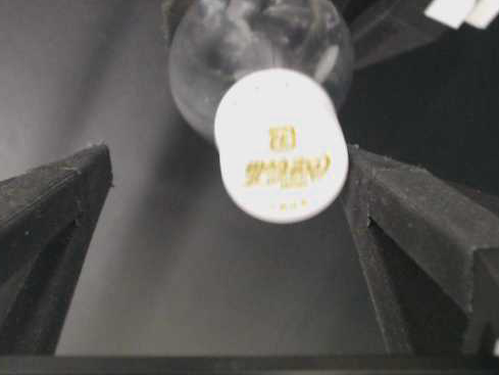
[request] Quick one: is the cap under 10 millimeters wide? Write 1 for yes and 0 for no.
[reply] 0
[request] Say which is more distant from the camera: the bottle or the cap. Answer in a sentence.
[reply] That's the bottle.
